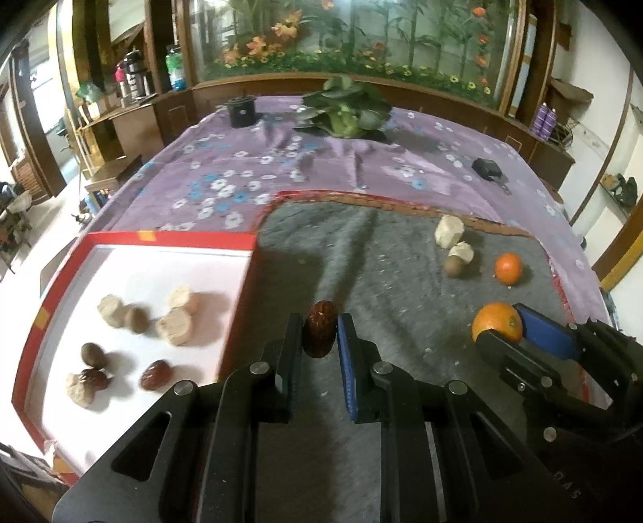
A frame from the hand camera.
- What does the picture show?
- A black gripper holds a brown oval item above a grey mat, beside a red-rimmed white tray of small brown and pale items on a floral-covered table.
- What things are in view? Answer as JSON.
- ["red-rimmed white tray", "grey mat", "purple floral cloth", "leafy green plant", "black pot", "orange round fruits", "brown oval items", "pale chunks", "black gripper"]
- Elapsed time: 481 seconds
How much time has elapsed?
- 481 seconds
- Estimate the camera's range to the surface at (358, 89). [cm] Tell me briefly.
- About 33.1 cm.
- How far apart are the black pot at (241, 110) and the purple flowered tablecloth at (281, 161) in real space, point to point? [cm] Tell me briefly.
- approx 21.0 cm
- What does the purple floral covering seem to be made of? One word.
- Fabric
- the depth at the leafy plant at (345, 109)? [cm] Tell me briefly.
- Roughly 36.5 cm from the viewpoint.
